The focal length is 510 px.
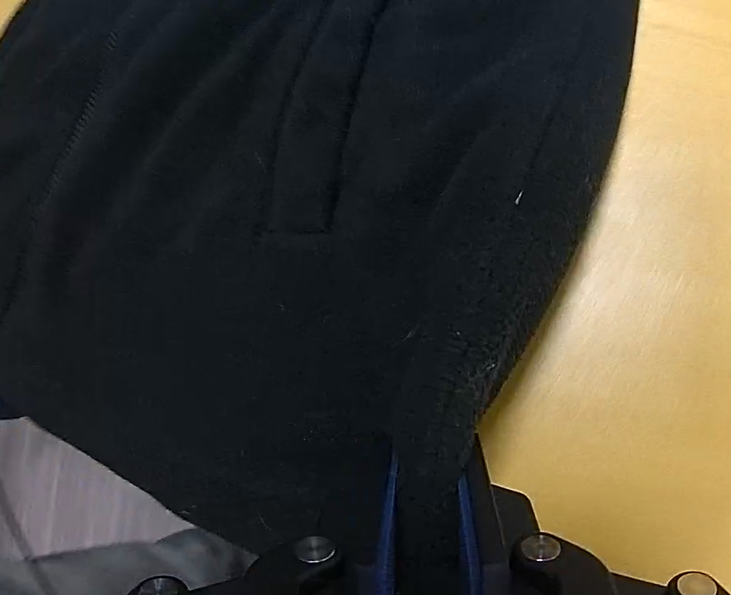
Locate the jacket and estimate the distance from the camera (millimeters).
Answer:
[283,146], 184 millimeters

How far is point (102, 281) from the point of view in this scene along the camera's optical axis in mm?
194

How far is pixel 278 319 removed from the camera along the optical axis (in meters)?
0.161

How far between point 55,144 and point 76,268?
0.103 meters

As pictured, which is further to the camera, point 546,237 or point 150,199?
point 150,199

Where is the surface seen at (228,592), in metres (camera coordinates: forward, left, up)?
(0.072, 0.024, -0.048)

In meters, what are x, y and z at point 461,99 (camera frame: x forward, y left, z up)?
(0.168, -0.032, 0.070)

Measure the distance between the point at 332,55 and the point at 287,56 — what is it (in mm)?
26

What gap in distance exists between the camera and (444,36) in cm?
18.1

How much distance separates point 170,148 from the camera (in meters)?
0.207

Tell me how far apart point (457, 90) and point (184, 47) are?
5.83 inches

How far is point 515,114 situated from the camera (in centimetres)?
15.7

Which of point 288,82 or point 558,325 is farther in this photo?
point 288,82

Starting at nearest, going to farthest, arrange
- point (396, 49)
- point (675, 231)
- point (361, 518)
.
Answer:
point (361, 518) → point (675, 231) → point (396, 49)

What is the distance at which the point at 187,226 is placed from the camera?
0.189 m

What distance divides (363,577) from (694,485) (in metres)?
0.100

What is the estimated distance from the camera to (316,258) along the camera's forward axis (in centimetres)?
16.6

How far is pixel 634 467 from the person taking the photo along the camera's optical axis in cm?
12.0
